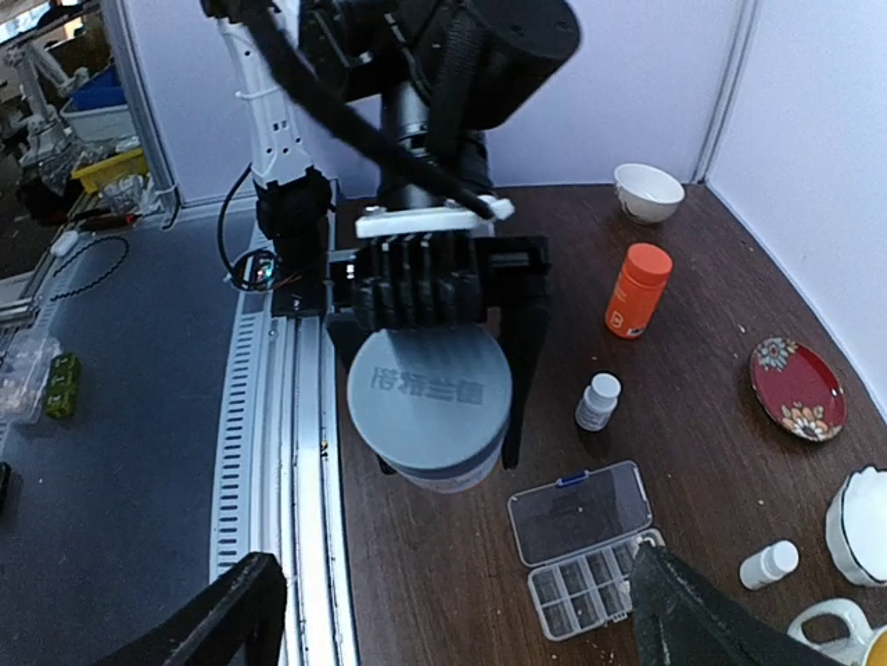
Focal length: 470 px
Query: Suppose a hand presses on the camera-view left side of the orange bottle at (647, 264) and shoves it sideways; will the orange bottle at (647, 264) go away from the gripper or toward the gripper?
a: away from the gripper
b: toward the gripper
Result: a
Query: If the photo were rotated a quarter turn counterclockwise, would the orange bottle at (647, 264) end up nearer the bottom or top?
a: top
b: bottom
Result: a
